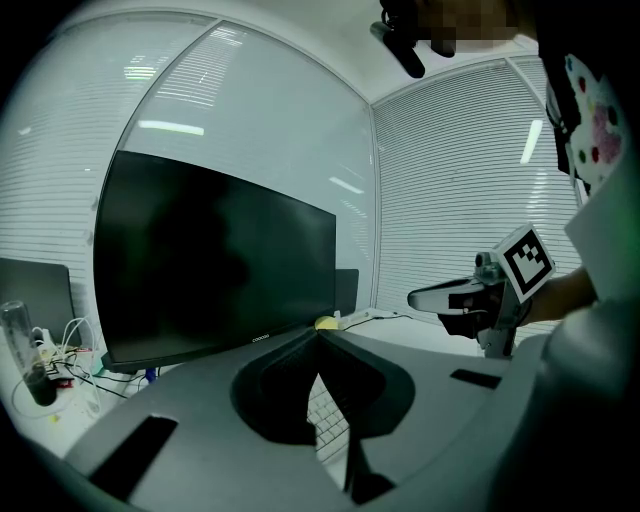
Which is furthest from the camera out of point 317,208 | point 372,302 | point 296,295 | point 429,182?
point 372,302

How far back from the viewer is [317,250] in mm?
481

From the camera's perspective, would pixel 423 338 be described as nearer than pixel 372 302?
Yes

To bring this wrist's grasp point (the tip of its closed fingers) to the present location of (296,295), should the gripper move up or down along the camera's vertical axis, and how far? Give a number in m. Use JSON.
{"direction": "down", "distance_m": 0.059}

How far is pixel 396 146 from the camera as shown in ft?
2.810

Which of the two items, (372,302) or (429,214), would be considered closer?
(429,214)

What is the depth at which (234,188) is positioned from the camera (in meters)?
0.279

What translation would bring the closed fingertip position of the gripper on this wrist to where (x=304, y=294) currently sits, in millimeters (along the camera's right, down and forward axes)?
(-49, 62, 322)

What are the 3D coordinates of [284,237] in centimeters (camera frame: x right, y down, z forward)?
(-8.8, -4.5, 38.2)

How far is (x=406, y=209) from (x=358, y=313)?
68.0cm

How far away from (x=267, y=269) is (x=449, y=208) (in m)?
0.901

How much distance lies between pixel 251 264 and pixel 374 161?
1.125 m

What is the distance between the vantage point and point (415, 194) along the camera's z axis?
0.776 metres

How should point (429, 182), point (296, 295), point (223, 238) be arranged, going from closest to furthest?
1. point (223, 238)
2. point (296, 295)
3. point (429, 182)

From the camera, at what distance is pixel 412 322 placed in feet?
2.173

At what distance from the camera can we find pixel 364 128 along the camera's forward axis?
3.047ft

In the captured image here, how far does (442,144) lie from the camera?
2.020 ft

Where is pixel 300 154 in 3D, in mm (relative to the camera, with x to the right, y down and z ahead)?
(-80, -451, 600)

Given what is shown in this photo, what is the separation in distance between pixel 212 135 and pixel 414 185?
3.393 feet

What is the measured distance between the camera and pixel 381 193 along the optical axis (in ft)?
3.164

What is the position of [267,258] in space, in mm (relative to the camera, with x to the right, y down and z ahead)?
(-119, 8, 343)

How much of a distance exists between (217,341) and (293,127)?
0.834m

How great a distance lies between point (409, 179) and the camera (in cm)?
80.2

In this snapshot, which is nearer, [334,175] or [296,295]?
[296,295]

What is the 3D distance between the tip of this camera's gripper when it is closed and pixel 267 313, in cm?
27.4

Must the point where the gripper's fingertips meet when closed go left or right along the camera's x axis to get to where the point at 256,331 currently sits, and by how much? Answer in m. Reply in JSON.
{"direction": "left", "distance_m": 0.150}

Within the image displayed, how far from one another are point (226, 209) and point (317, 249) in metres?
0.289
